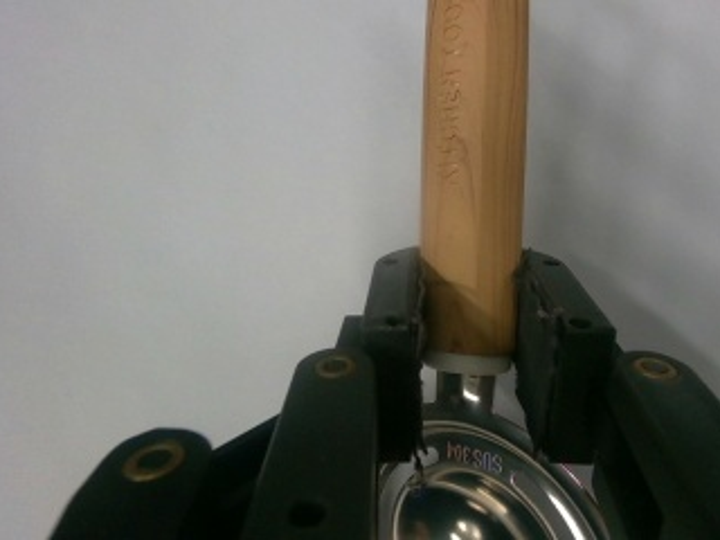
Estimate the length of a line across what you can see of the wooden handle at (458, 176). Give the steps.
Actual size ≈ 1.9 cm
Endpoints: (424, 175), (523, 178)
Size in pixels = √((523 - 424)² + (178 - 175)²) = 99 px
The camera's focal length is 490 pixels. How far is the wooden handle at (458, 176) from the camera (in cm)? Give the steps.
Depth = focal length × actual size / size in pixels = 490 × 1.9 / 99 = 9.4 cm
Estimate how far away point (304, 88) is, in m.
0.174
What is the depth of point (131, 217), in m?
0.179
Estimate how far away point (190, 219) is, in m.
0.173
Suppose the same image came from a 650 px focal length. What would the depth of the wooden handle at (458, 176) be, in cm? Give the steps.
Depth = focal length × actual size / size in pixels = 650 × 1.9 / 99 = 12.5 cm
